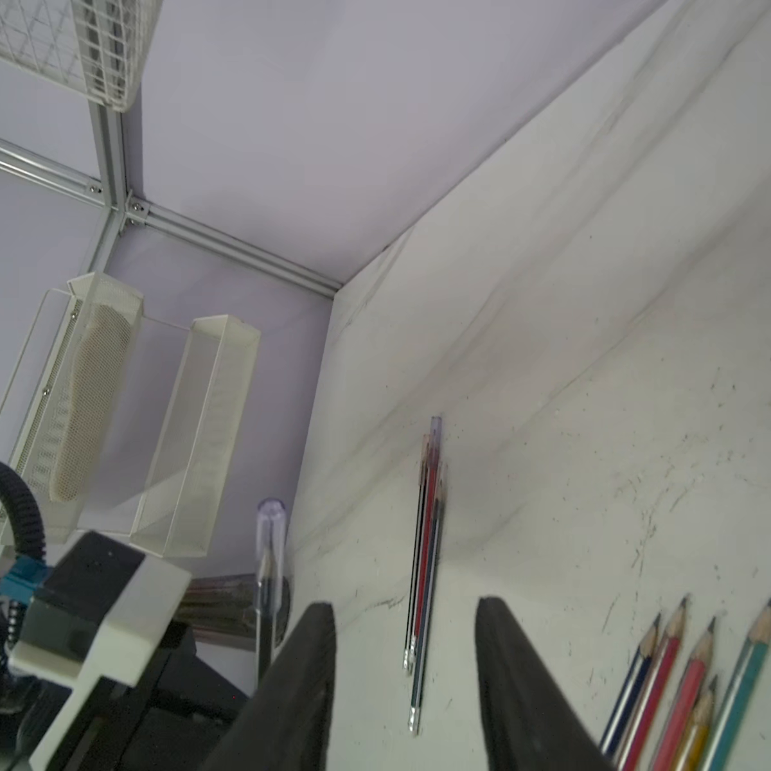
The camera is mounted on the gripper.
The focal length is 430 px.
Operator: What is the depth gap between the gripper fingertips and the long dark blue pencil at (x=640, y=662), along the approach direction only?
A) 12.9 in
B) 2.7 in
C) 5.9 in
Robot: B)
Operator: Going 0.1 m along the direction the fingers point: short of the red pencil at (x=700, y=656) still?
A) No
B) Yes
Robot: A)
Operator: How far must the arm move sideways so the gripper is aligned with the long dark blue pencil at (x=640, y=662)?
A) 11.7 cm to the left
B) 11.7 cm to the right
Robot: B)
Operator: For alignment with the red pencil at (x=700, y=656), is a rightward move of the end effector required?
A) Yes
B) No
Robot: A)
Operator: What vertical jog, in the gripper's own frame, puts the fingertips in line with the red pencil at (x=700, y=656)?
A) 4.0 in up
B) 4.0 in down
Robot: B)
